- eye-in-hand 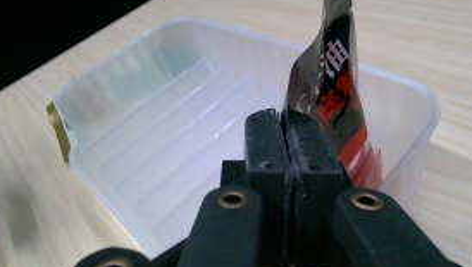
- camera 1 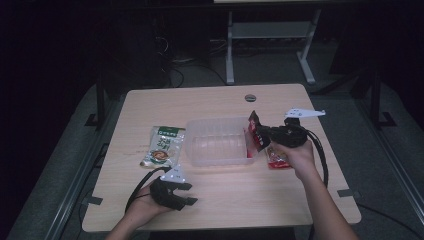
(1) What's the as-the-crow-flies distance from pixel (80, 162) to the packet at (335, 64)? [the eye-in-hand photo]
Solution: The distance is about 23.1 centimeters.
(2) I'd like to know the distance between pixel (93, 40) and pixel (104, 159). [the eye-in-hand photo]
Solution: roughly 35.4 centimeters
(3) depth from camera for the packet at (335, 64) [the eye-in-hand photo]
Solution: 10.1 centimeters, roughly.
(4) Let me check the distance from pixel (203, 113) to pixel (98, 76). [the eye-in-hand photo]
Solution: I'd say 9.2 centimeters.
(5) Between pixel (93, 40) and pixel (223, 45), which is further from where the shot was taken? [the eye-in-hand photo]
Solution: I'd go with pixel (93, 40).
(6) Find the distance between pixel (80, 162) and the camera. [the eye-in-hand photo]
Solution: I'd estimate 27.8 centimeters.
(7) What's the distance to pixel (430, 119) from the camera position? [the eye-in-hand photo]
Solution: 17.1 centimeters from the camera.
